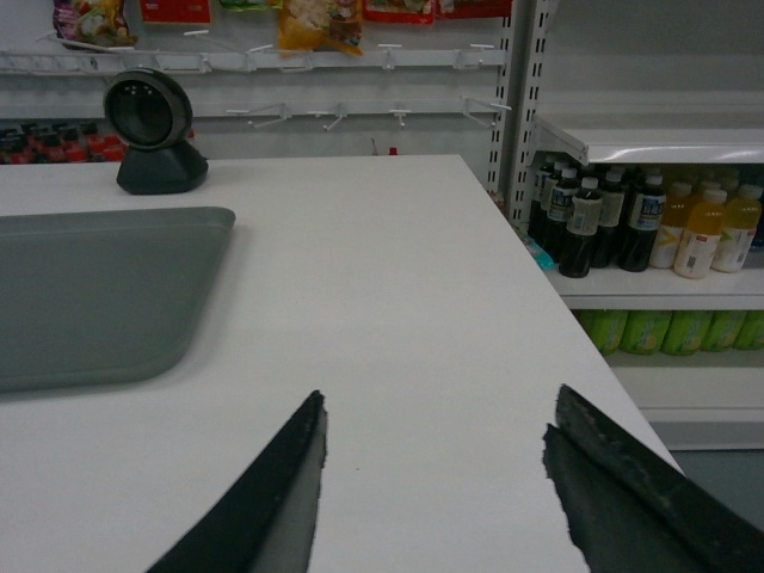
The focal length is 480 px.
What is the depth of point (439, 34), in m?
1.046
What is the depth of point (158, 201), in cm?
55.7
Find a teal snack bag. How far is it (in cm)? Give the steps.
Pixel: (688, 327)
Endpoints: (669, 326), (702, 337)
Size in pixels = √((702 - 669)² + (337 - 326)²) = 35 px
Physical size ≈ 9.1 cm
Distance = focal length · physical size / size in pixels = 480 · 9.1 / 35 = 124.8 cm
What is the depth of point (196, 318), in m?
0.321
